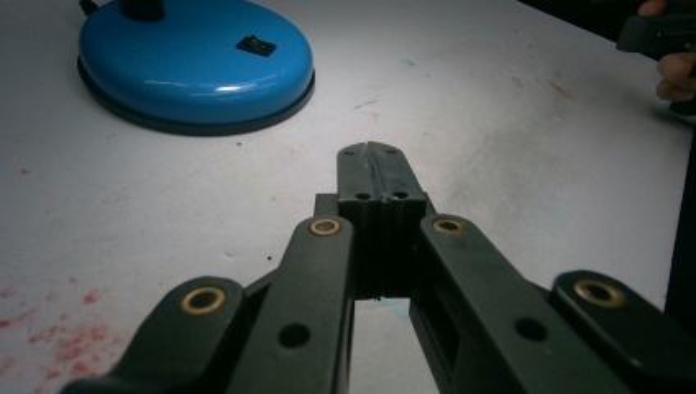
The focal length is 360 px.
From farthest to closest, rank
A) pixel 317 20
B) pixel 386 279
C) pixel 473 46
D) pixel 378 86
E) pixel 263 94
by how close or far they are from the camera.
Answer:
pixel 473 46 > pixel 317 20 > pixel 378 86 > pixel 263 94 > pixel 386 279

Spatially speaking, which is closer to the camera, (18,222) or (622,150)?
(18,222)

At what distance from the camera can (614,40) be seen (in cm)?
47.4

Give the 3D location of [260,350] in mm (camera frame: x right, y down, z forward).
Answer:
(-12, 21, 49)

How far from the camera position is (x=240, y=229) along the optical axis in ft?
0.538

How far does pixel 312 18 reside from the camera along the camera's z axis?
0.330m

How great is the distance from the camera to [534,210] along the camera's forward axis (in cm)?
21.5

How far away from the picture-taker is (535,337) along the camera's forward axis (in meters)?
0.052

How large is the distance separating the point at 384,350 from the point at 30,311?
0.129m

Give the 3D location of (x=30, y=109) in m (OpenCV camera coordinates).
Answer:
(-0.167, -0.046, 0.186)

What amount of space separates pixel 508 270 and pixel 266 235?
0.396ft

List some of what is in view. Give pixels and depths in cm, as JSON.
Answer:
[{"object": "small black switch", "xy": [255, 46], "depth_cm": 22.4}]

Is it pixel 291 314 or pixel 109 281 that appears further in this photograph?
pixel 109 281

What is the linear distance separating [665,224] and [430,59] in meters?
0.217

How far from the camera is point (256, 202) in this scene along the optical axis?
0.176 metres

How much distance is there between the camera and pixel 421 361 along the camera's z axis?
14.0 cm

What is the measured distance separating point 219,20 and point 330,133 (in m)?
0.111

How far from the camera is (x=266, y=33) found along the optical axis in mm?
241
